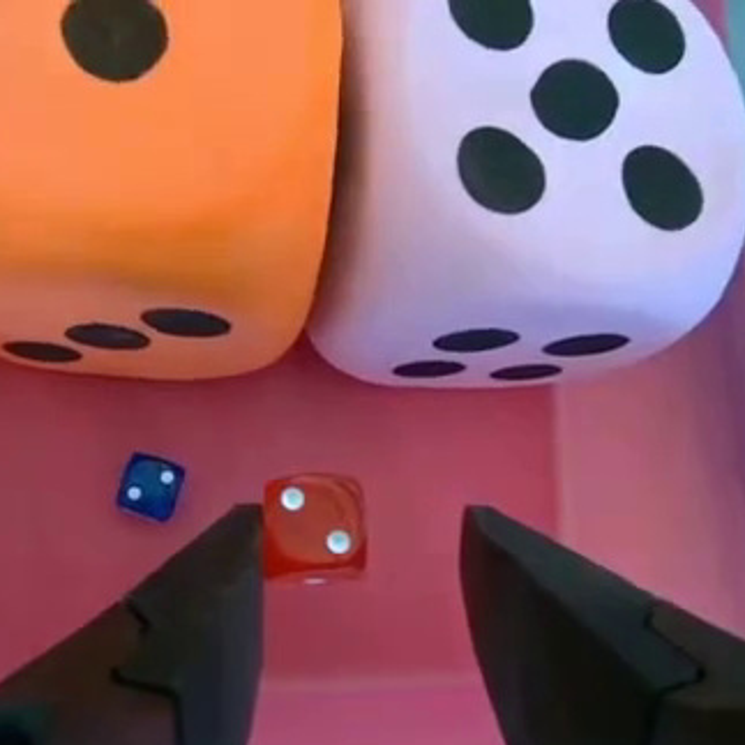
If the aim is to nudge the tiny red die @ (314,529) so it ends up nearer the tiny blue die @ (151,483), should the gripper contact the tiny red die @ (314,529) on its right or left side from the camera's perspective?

Right

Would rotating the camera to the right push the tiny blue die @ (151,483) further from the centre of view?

Yes

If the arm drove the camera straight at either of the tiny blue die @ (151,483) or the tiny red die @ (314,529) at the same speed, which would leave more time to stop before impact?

The tiny blue die

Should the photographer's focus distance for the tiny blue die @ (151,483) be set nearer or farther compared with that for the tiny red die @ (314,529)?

Farther

